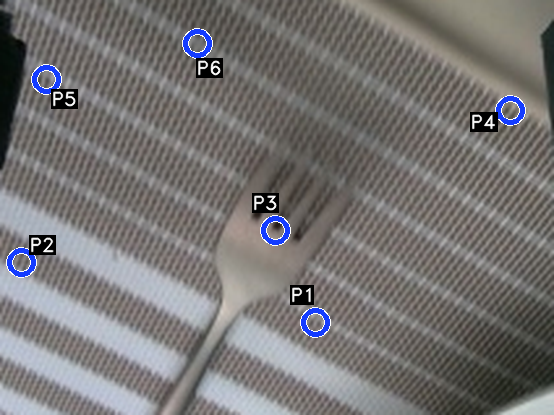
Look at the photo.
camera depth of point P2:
6.7 inches
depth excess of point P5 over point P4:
0.9 inches
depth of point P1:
6.2 inches
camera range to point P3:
5.9 inches
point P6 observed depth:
5.2 inches
